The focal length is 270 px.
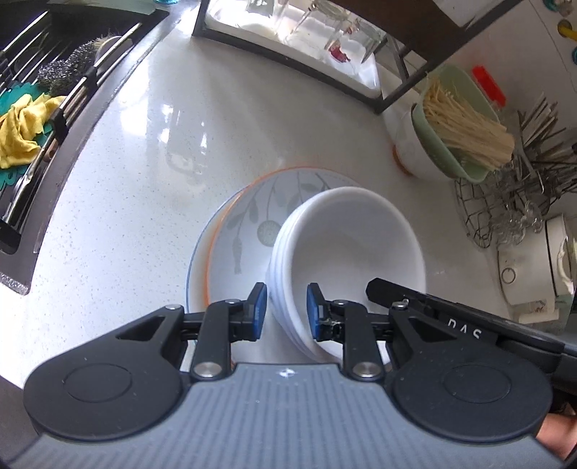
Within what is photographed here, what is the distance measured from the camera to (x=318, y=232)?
0.189 metres

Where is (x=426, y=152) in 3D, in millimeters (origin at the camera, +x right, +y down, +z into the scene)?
(168, -91, 292)

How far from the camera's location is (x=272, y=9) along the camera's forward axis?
0.297 meters

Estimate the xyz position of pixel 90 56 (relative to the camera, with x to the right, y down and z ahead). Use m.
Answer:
(-0.273, -0.235, 0.240)

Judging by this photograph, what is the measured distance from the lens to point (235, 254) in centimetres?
19.1

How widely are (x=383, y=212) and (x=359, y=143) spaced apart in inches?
7.22

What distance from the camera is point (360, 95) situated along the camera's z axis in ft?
1.174

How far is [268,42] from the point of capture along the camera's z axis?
0.291m

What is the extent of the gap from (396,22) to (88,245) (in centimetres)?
45.0

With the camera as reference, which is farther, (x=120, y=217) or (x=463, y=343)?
(x=120, y=217)

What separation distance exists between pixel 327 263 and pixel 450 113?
0.252m

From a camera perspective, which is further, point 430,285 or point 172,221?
point 430,285

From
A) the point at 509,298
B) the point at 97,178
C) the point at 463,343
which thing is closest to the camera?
the point at 463,343

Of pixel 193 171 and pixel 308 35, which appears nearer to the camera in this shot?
pixel 193 171

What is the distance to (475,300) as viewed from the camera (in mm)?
378

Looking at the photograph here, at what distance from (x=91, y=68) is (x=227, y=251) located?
0.279 meters

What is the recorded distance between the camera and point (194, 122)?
0.790ft

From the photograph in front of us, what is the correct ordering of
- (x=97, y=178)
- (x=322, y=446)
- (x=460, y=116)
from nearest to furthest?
(x=322, y=446) → (x=97, y=178) → (x=460, y=116)

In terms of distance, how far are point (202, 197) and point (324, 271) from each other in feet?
0.391

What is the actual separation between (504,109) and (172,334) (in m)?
0.668

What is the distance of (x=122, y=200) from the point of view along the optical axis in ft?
0.628

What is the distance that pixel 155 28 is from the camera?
0.250m

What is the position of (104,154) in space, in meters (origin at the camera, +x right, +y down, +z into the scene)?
(-0.162, -0.064, 0.192)
